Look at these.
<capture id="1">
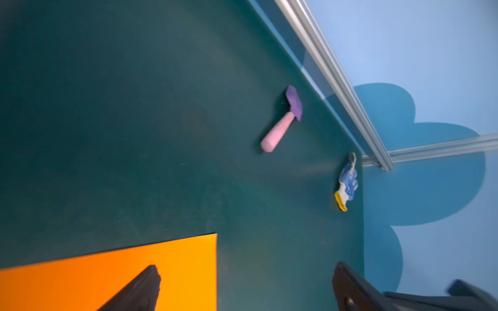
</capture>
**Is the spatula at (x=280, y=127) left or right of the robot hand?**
From the hand's current position, the spatula at (x=280, y=127) is to the right.

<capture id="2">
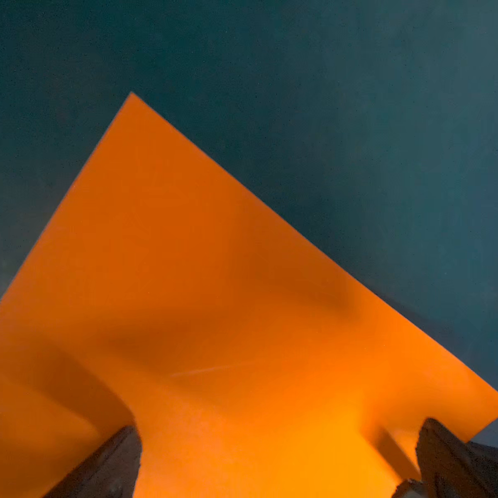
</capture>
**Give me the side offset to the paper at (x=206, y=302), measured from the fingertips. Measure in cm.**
The sideways correction needed to align the end effector with the paper at (x=206, y=302) is 2.3 centimeters left.

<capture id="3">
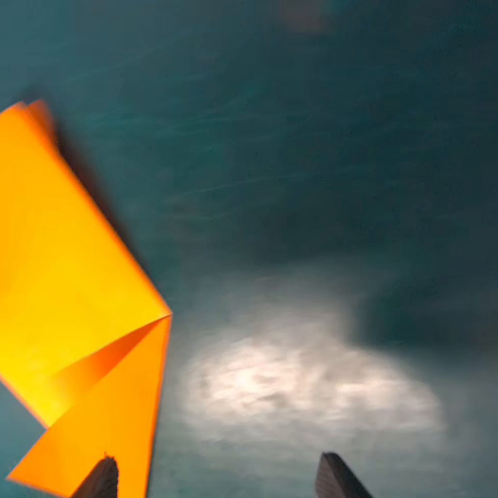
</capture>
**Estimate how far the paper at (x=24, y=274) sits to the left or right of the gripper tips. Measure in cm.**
The lateral move that lines the hand up with the paper at (x=24, y=274) is 8.4 centimeters left.

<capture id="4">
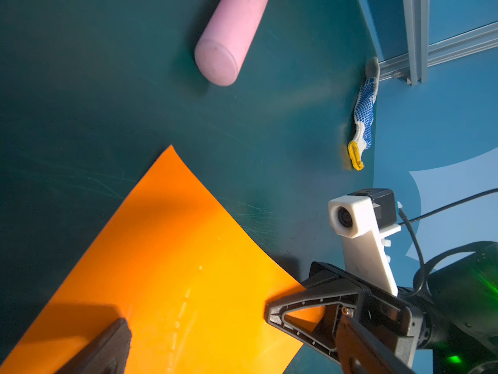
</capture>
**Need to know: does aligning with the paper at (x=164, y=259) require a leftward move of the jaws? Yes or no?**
yes

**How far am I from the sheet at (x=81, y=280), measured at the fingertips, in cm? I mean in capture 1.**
The sheet at (x=81, y=280) lies roughly 16.0 centimeters from the fingertips.

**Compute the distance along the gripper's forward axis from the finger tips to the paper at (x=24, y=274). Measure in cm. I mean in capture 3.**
The approach-axis offset between the TCP and the paper at (x=24, y=274) is 8.1 centimeters.

